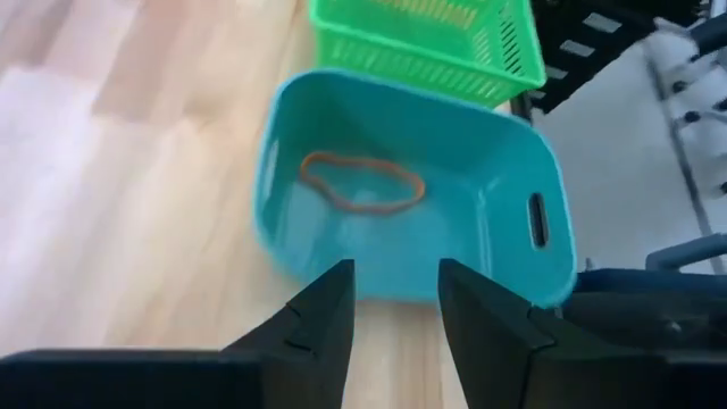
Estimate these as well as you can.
Of the spot at pixel (550, 219) and the spot at pixel (668, 239), the one with the larger depth is the spot at pixel (668, 239).
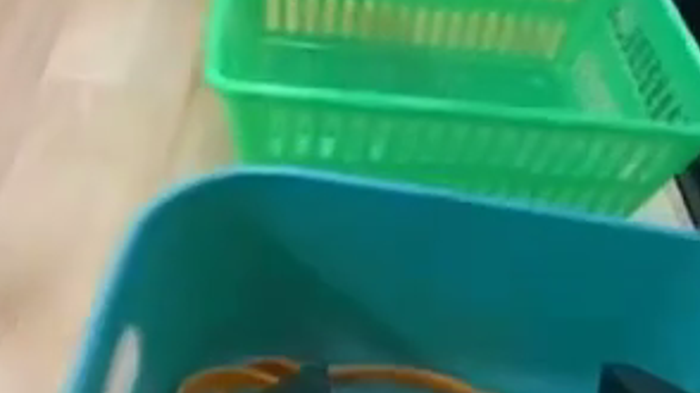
Of the spot at pixel (236, 332) and the spot at pixel (175, 53), the one with the larger depth is the spot at pixel (175, 53).
